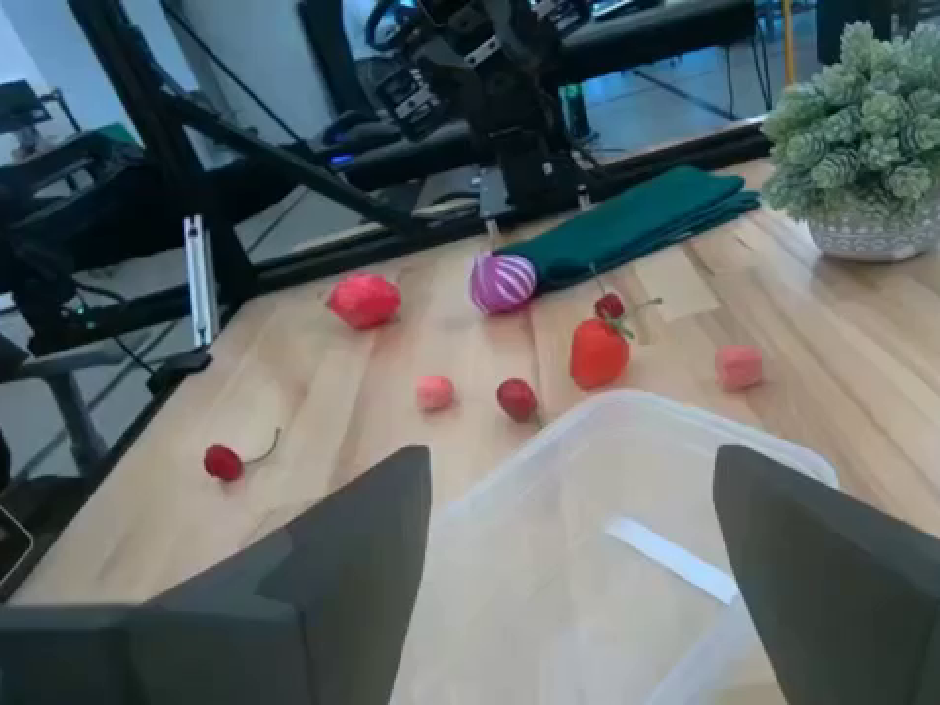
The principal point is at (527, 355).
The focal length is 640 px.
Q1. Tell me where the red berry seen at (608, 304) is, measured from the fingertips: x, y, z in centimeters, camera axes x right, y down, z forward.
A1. (5.4, -5.8, 37.4)

